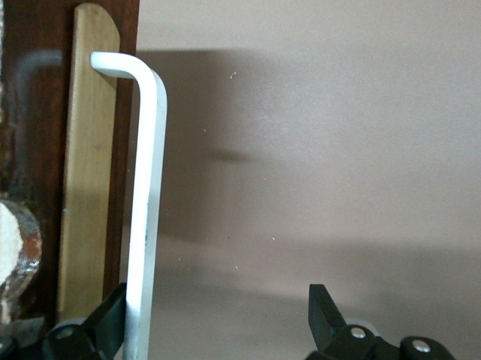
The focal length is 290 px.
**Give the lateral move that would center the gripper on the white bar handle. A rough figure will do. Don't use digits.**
five centimetres left

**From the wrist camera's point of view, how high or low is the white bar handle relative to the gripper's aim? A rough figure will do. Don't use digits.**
twelve centimetres up

